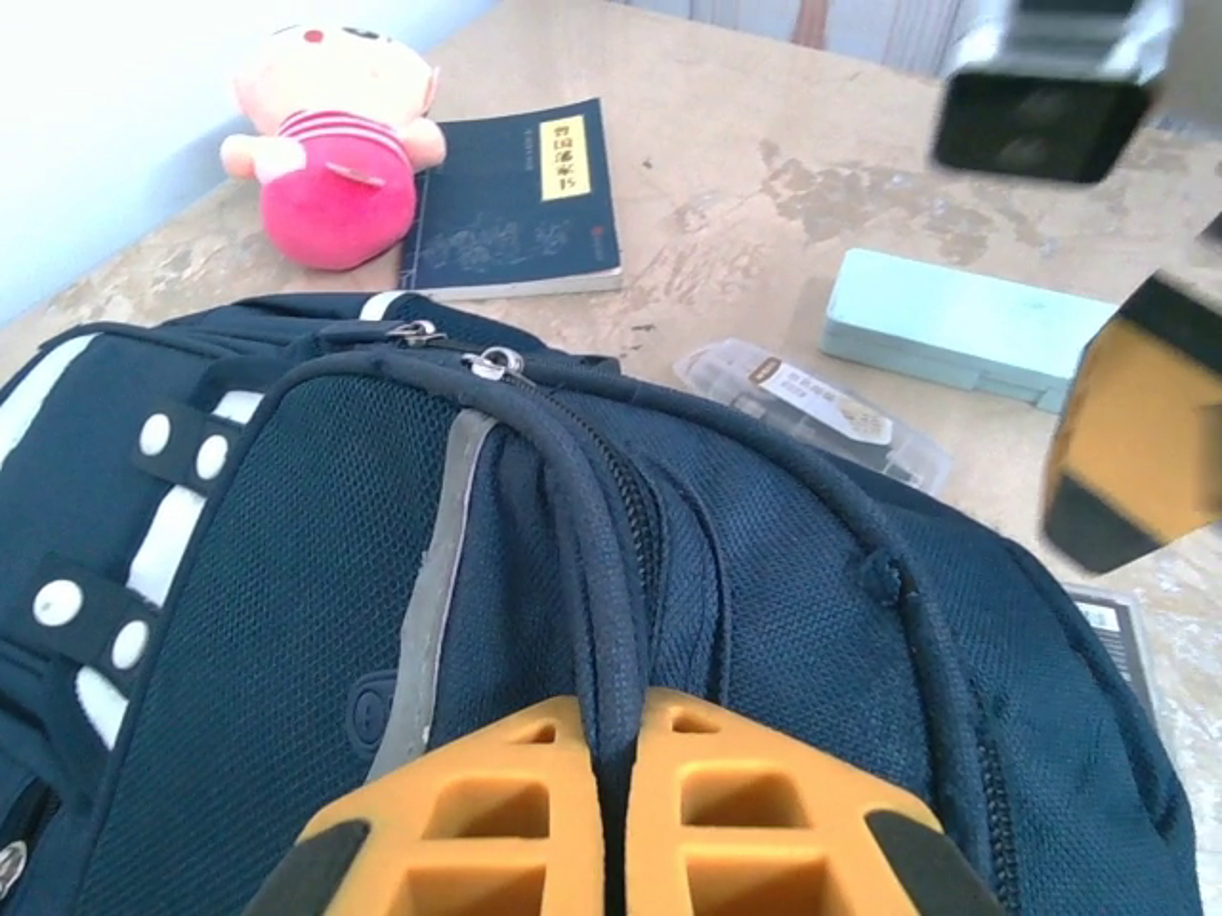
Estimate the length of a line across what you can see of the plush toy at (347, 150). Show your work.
True size ≈ 10.6 cm
Endpoints: (258, 132), (430, 167)
Size in pixels = √((430 − 258)² + (167 − 132)²) = 176 px
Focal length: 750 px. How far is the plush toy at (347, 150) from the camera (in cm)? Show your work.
Depth = focal length × true size / size in pixels = 750 × 10.6 / 176 = 45.2 cm
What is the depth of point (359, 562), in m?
0.12
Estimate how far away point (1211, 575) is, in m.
0.32
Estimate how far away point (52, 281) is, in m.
0.46
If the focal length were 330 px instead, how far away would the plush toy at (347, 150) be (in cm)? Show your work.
Depth = focal length × true size / size in pixels = 330 × 10.6 / 176 = 19.9 cm
